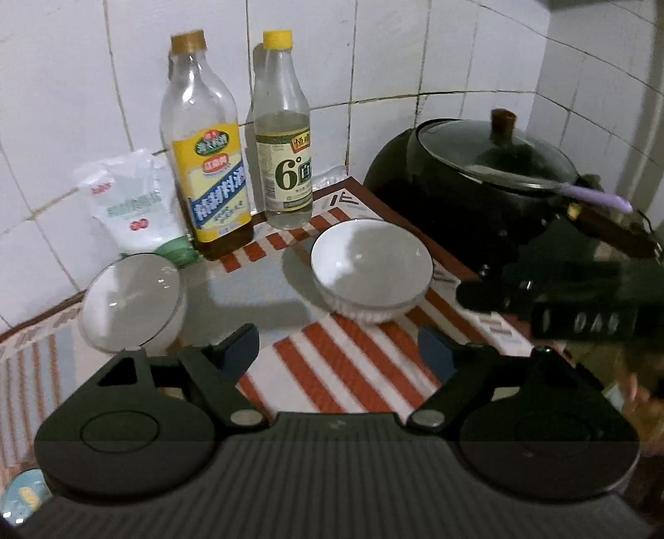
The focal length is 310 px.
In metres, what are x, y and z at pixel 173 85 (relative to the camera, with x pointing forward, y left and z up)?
(0.240, 0.157, 0.166)

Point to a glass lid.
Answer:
(490, 178)

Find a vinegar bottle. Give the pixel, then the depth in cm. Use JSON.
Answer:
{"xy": [286, 145], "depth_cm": 32.5}

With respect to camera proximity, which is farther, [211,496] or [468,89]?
[468,89]

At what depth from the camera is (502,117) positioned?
357 mm

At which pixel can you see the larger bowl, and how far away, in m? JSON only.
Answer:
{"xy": [372, 270], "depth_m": 0.353}

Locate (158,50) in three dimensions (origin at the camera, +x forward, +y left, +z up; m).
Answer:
(0.226, 0.180, 0.210)

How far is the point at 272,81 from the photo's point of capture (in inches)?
11.51

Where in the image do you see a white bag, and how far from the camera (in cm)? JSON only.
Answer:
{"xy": [133, 203], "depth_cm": 29.1}

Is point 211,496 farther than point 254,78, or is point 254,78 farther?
point 254,78

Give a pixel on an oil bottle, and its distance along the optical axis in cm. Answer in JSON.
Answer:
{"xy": [208, 166], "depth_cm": 28.8}

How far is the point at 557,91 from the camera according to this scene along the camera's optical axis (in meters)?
0.669

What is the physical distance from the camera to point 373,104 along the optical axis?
443 millimetres

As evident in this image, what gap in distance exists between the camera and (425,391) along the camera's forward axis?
25.7 cm

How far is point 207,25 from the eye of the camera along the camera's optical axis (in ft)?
0.784

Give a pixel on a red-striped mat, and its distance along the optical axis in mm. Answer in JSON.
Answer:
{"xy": [349, 365], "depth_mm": 276}

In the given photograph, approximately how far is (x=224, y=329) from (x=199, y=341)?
29 millimetres

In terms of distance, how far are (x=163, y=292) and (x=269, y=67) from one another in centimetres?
26.4

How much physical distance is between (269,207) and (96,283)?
0.763 feet

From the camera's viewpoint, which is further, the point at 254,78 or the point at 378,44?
the point at 378,44

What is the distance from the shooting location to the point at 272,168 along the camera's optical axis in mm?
343

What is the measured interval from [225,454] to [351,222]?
11.68 inches

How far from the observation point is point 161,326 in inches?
10.84
